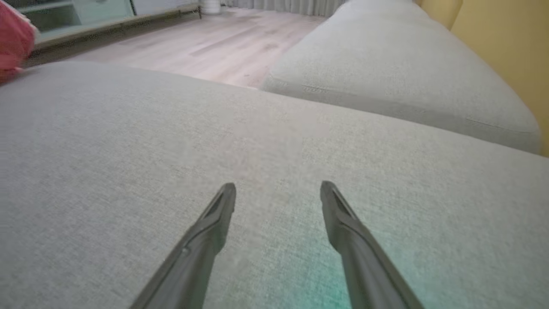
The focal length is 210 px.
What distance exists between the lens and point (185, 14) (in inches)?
103.25

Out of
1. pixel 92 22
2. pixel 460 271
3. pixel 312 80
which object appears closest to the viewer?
pixel 460 271

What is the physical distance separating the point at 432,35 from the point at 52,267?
924mm

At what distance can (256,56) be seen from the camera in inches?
61.32

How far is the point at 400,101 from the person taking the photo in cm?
37.1

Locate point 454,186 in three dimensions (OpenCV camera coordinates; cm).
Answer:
(14.1, 1.1, 16.2)

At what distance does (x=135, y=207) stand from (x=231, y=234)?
0.07 m

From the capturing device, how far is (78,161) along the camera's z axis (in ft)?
0.54

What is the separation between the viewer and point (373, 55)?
1.486 feet

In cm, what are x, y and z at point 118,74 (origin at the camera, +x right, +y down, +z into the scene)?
(-24.1, -15.0, 31.6)

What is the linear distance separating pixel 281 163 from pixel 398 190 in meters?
0.09

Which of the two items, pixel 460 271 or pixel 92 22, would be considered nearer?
pixel 460 271

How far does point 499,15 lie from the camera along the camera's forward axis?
2.040ft

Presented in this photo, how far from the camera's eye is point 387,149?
0.637 ft

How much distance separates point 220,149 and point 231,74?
4.202 feet

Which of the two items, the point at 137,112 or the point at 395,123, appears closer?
the point at 137,112

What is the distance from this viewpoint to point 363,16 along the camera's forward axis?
0.80 meters

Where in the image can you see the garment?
[13,40]
